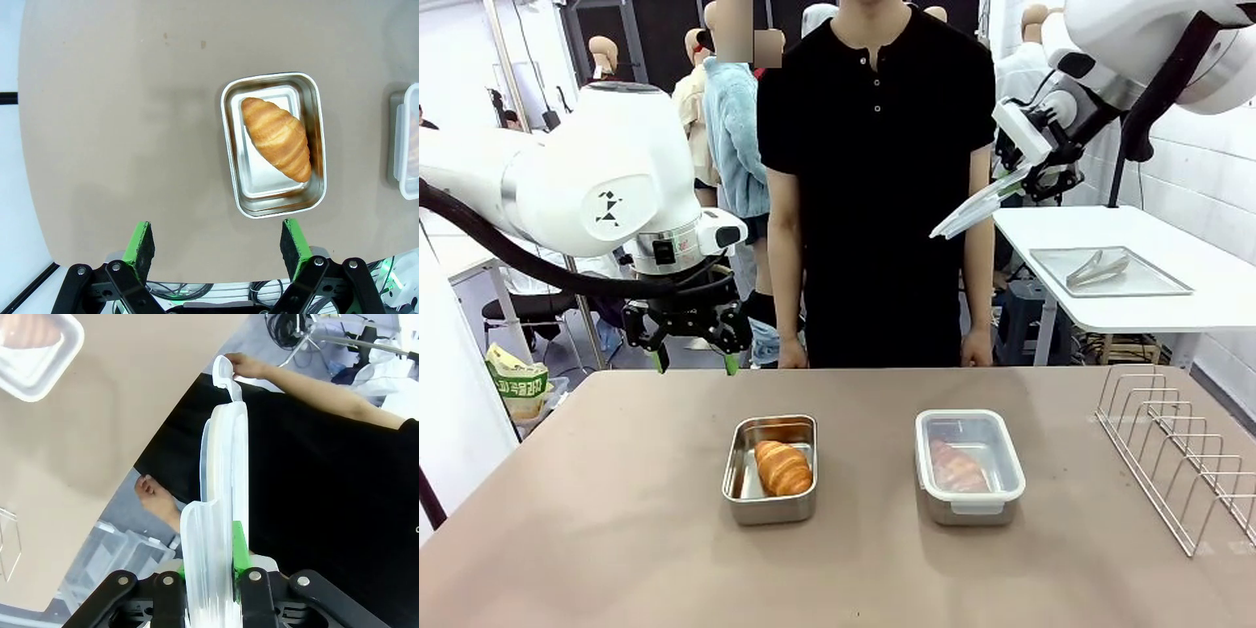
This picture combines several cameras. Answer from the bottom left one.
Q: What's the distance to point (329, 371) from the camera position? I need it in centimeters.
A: About 254.4 centimeters from the camera.
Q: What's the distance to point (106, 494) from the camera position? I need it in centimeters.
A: About 55.0 centimeters from the camera.
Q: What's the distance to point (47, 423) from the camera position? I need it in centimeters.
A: About 42.3 centimeters from the camera.
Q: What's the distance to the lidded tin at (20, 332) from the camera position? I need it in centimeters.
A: About 30.5 centimeters from the camera.
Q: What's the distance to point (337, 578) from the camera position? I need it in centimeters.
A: About 40.8 centimeters from the camera.
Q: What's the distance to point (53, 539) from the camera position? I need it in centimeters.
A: About 50.0 centimeters from the camera.
